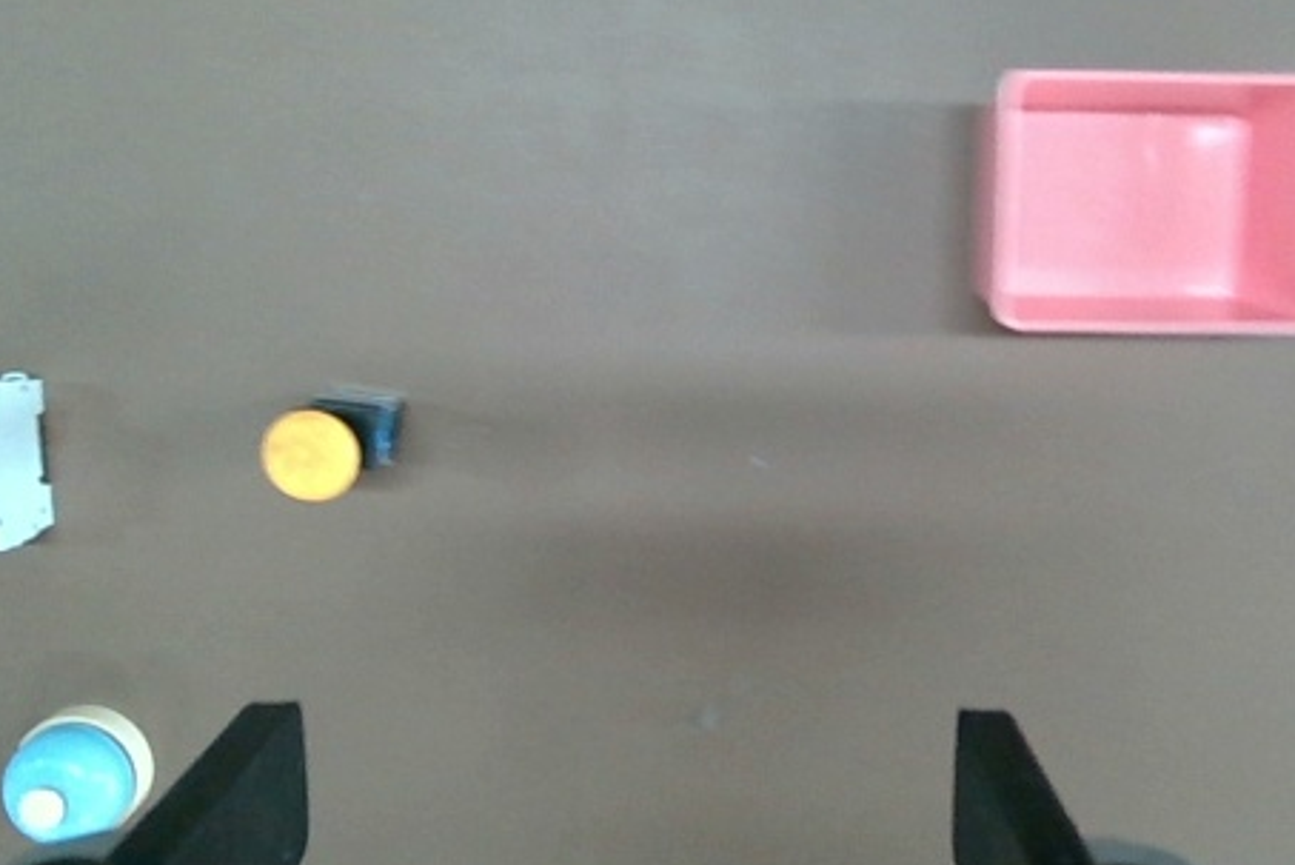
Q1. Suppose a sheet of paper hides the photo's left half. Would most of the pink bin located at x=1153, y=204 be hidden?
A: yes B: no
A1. B

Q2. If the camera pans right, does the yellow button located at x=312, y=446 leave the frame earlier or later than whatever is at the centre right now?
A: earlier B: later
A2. A

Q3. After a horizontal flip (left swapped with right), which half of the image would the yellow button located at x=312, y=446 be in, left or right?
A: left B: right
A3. B

